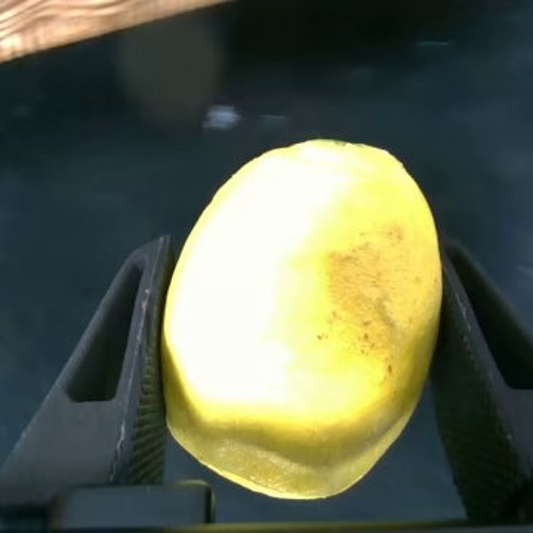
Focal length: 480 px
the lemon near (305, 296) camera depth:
8cm
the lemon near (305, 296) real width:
5cm
